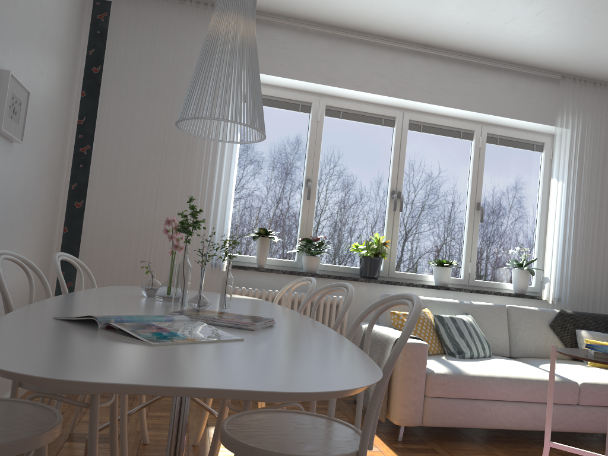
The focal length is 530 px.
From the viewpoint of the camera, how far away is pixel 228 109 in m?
1.58

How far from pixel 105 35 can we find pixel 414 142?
2647 millimetres

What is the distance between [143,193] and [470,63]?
293cm

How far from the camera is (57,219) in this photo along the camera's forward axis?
3703mm

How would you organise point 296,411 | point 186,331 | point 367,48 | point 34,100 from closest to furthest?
point 186,331, point 296,411, point 34,100, point 367,48

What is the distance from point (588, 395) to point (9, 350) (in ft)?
11.4

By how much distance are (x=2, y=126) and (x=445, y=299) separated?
3.13 meters

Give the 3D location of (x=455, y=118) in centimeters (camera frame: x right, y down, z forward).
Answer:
(136, -107, 472)

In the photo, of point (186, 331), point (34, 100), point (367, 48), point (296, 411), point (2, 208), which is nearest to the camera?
point (186, 331)

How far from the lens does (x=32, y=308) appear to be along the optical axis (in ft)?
4.80

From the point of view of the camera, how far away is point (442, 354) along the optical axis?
3.68m

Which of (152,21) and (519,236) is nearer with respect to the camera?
(152,21)

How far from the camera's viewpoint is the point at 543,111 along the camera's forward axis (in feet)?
15.3

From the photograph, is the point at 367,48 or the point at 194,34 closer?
the point at 194,34

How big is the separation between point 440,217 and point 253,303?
2693mm

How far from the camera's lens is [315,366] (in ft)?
3.35

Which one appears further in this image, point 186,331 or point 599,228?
point 599,228

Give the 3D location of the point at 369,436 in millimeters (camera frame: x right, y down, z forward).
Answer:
(165, 501, 1326)

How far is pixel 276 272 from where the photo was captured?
4.06 m

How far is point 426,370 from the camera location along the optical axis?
123 inches

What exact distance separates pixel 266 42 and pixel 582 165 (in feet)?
9.60

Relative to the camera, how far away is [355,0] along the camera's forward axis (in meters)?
3.78

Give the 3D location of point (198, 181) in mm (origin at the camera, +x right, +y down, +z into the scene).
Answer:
(-787, -414, 3908)
